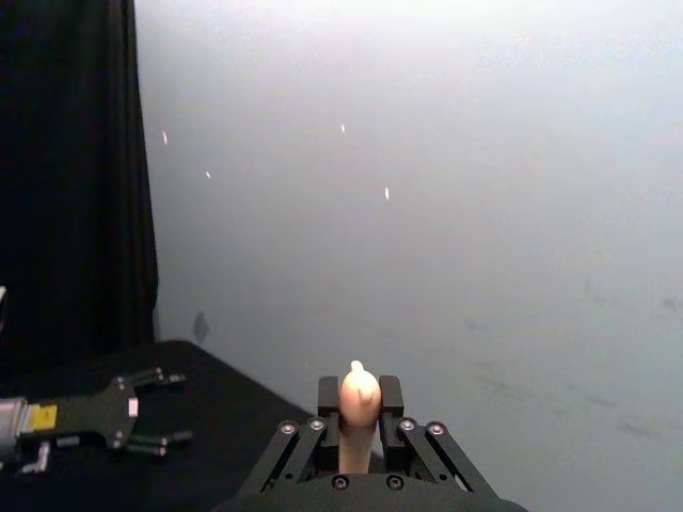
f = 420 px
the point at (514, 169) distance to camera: 0.418m
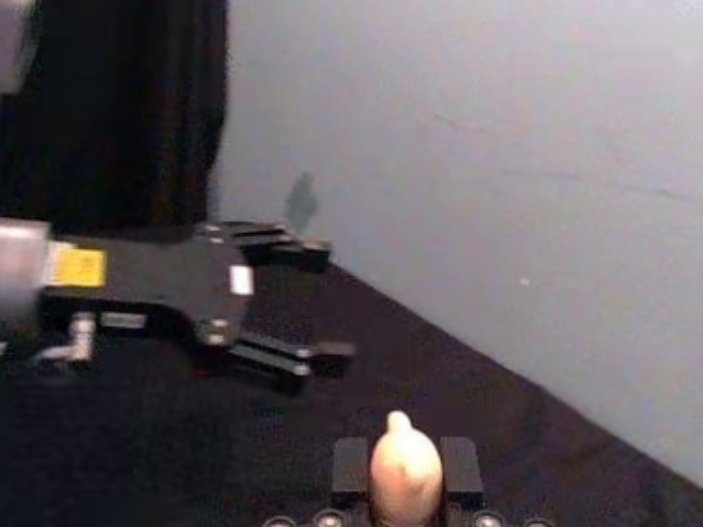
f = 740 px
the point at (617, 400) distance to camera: 0.542m
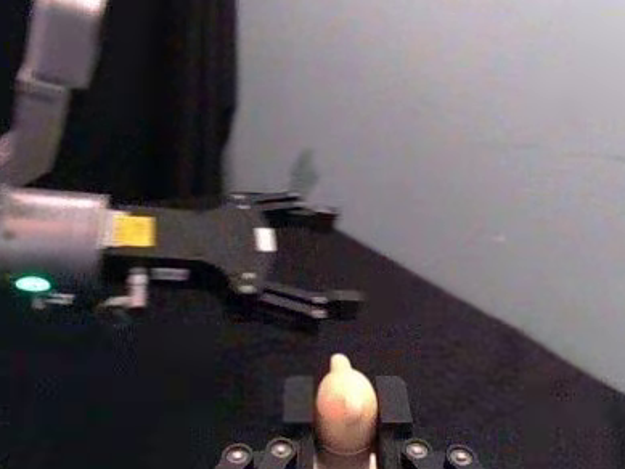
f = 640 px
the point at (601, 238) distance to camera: 0.513m
